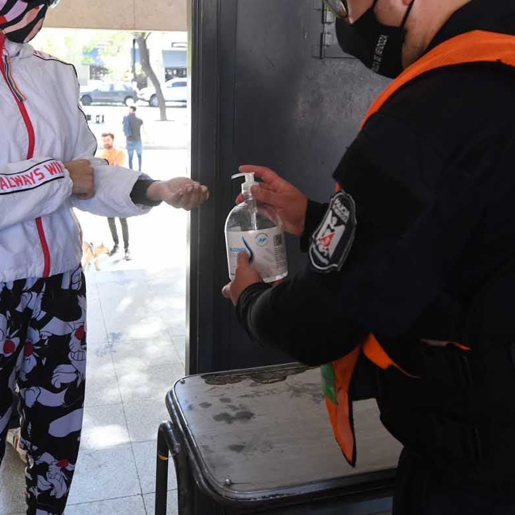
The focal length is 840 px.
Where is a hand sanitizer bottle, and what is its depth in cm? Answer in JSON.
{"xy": [255, 235], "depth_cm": 129.1}
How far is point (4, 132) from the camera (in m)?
1.38
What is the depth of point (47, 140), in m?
1.44
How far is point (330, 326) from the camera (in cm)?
96.0
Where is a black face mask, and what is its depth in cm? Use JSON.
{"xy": [375, 39], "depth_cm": 103.7}
